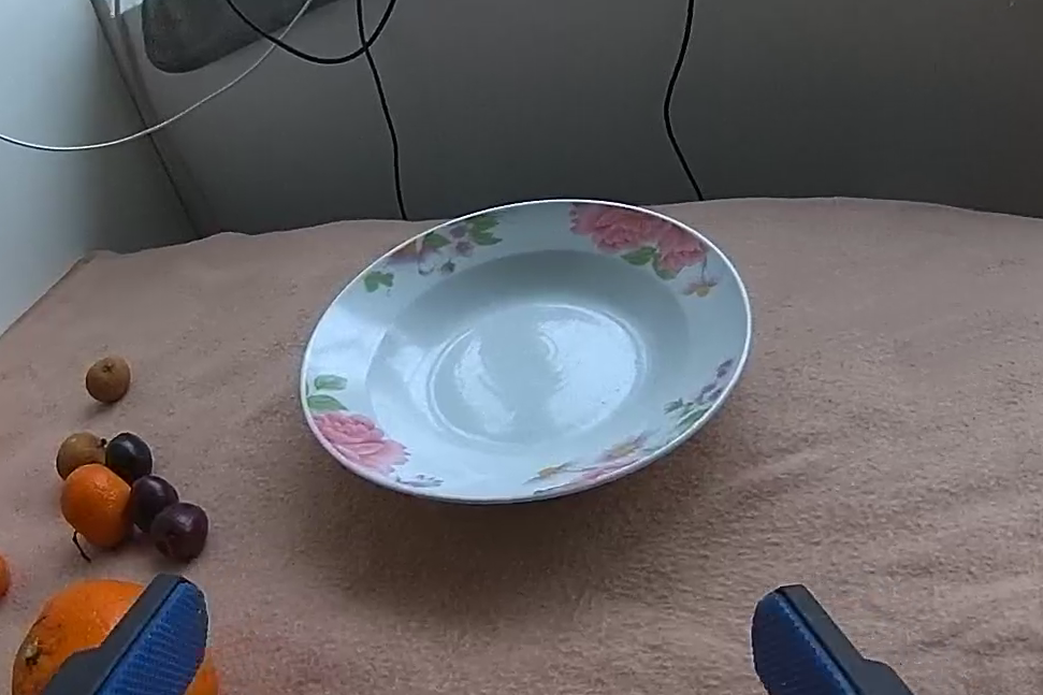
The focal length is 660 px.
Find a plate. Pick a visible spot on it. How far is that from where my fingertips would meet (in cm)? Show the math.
Where the fingertips would meet: pixel (481, 579), depth: about 12.9 cm
Plate: pixel (728, 322), depth: about 23.0 cm
Ahead = object depth - fingertip depth = 23.0 - 12.9 = 10.1 cm
Right of the fingertips: about 9.2 cm
Down from the fingertips: about -6.4 cm
Distance = sqrt(ahead^2 + right^2 + down^2) = sqrt(10.1^2 + 9.2^2 + (-6.4)^2) = 15.1 cm
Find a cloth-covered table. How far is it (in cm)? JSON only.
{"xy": [954, 473], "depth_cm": 19.0}
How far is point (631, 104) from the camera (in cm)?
44.0
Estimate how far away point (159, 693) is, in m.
0.086
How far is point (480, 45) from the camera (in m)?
0.437
